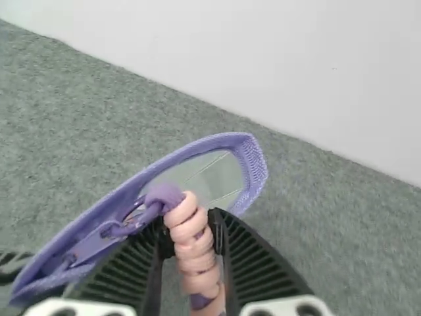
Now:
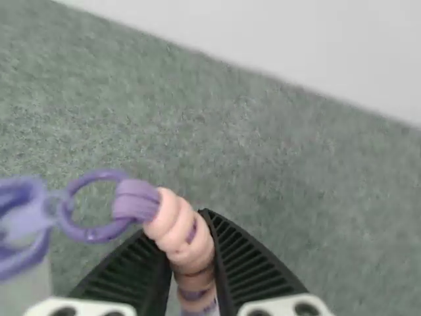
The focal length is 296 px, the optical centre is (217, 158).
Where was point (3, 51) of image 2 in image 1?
[99, 107]
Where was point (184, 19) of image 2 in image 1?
[239, 93]
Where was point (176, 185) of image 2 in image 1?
hidden
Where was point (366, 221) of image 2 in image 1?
[402, 273]
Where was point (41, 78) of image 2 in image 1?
[127, 129]
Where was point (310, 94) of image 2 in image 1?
[340, 159]
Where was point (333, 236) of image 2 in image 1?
[372, 283]
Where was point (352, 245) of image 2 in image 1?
[391, 294]
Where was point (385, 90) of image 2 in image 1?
[407, 158]
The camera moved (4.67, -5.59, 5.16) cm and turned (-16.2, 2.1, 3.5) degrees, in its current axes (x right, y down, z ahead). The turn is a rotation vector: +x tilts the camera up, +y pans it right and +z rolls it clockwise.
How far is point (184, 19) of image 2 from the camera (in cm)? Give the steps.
Match in image 1: (239, 93)
Lens distortion: small
With the camera's turn undone = (239, 93) rotated by (16.2, -2.1, -3.5) degrees = (223, -4)
Shift in x = 223 − 184 = 39 px
Pixels from centre = 223 − 217 = 6 px
Depth = (focal length × move right − pixels from centre × move ahead) ÷ shift = (296 × 4.67 − 6 × 5.16) ÷ 39 = (1382.32 − 30.96) ÷ 39 = 1351.36 ÷ 39 = 34.7 cm
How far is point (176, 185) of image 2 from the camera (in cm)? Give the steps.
Match in image 1: hidden, so can't triangulate
Estimated depth ≈ 31.5 cm
